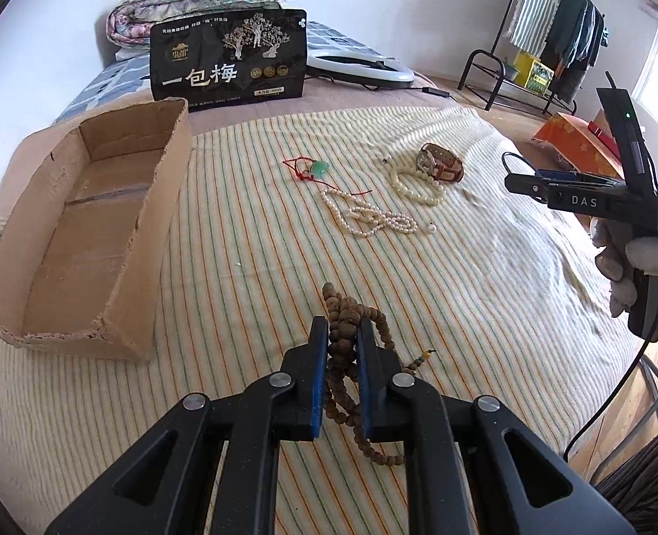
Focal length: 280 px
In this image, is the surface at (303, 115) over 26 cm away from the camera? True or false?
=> true
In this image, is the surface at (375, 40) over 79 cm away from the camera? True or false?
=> true
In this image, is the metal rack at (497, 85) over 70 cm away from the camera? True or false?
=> true
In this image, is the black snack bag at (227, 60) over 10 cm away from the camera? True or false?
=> true
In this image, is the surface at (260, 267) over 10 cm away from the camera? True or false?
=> true
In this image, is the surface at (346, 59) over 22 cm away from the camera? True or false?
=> true
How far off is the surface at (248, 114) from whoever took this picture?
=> About 33 cm.
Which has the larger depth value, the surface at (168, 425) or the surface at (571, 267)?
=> The surface at (571, 267), by depth.
